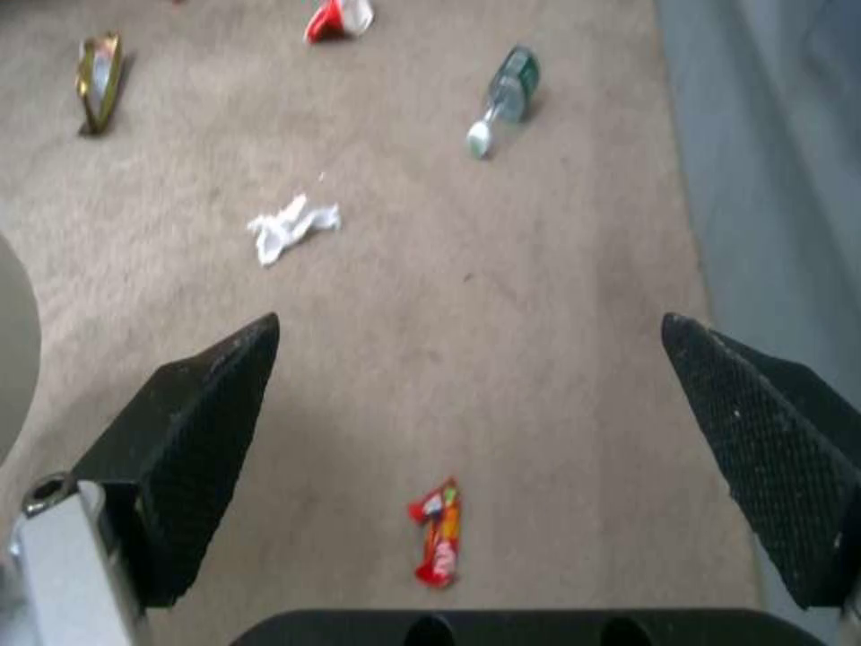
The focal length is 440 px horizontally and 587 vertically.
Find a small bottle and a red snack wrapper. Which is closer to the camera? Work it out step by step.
Small bottle: pixel (516, 82), depth ~ 61.9 cm
Red snack wrapper: pixel (435, 563), depth ~ 34.1 cm
Comparison: 34.1 < 61.9
Answer: red snack wrapper
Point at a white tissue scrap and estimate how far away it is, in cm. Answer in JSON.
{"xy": [282, 230], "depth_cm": 53.1}
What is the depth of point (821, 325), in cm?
29.3
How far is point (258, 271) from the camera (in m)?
0.509
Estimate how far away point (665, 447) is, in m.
0.378
